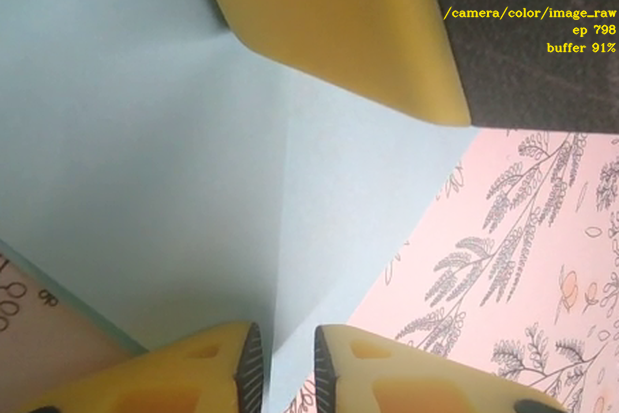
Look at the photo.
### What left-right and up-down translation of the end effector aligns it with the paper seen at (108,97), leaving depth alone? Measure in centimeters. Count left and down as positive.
+2.5, -4.6

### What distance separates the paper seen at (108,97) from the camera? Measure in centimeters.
7.5

